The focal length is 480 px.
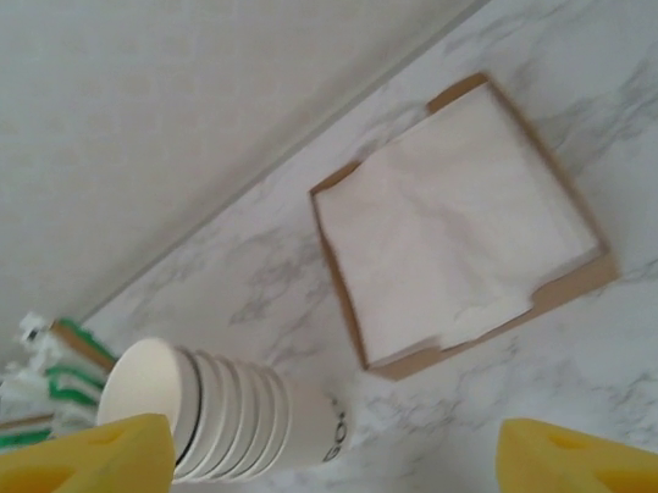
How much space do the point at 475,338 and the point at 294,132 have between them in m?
0.370

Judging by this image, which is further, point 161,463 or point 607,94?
point 607,94

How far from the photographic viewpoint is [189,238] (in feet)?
2.285

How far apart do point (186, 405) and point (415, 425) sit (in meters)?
0.209

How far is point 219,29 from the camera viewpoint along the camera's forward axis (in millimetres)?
501

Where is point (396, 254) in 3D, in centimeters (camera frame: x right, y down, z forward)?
(6.0, 0.7, 42.9)

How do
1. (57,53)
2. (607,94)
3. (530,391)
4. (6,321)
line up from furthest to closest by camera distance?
(6,321) → (57,53) → (607,94) → (530,391)

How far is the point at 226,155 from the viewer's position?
0.637 metres

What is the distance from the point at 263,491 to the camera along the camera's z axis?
47.4cm

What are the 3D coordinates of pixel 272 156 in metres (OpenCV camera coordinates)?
(-0.075, -0.120, 0.647)

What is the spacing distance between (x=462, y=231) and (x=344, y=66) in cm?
28.7

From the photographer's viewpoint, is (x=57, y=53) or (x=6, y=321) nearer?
(x=57, y=53)

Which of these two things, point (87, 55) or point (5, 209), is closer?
point (87, 55)

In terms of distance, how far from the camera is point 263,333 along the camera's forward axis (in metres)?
0.550

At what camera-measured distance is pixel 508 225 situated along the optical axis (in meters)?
0.385

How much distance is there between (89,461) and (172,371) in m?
0.245

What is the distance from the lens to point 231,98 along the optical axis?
1.872 ft

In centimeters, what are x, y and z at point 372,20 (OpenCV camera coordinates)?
(5.0, -25.6, 54.5)

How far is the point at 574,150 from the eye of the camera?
417 mm

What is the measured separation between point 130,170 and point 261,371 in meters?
0.364

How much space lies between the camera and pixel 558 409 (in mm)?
354

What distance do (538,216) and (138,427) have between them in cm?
35.7

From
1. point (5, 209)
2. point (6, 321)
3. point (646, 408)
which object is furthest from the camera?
point (6, 321)
